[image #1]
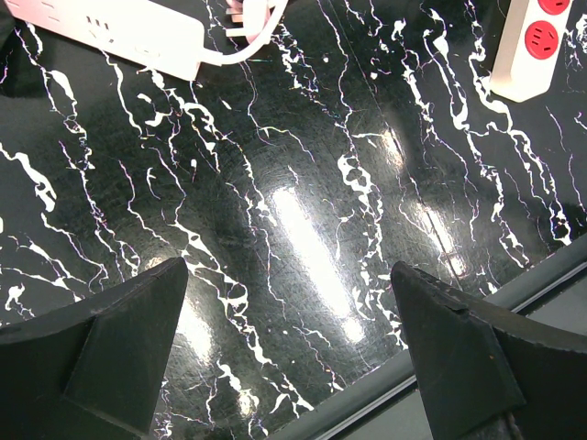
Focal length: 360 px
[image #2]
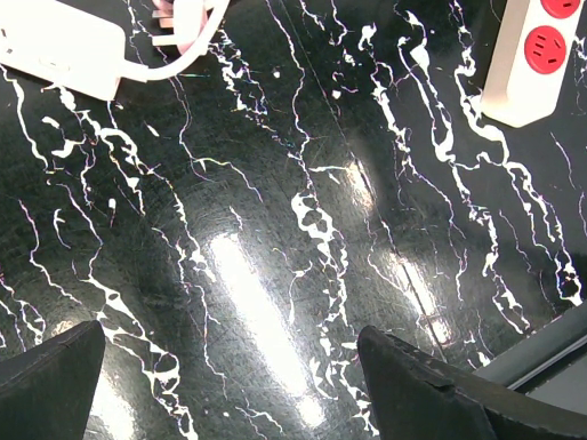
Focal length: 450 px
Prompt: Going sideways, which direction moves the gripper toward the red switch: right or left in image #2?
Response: right

